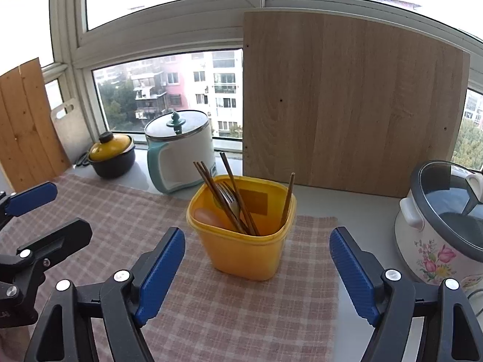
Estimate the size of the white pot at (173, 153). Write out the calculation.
Real span ≈ 18.0 cm
Opposite edges: (174, 113), (185, 187)
Span in pixels = √((185 − 174)² + (187 − 113)²) = 75 px
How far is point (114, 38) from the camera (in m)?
0.505
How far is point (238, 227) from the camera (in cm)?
34.4
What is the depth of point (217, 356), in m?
0.238
